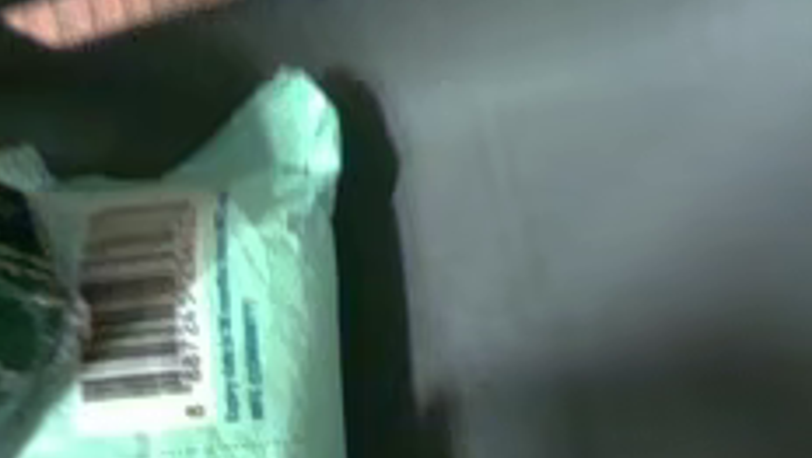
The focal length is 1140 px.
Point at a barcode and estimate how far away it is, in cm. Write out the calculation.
Pixel: (138, 260)
Opposite edges: (143, 204), (143, 400)
Span in the image = 400 − 204 = 196 px
Actual span ≈ 2.2 cm
Distance from the camera = focal length × actual span / span in the image = 1140 × 2.2 / 196 = 12.8 cm
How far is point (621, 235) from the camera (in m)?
0.131
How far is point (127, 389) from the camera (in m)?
0.126
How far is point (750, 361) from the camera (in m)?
0.127
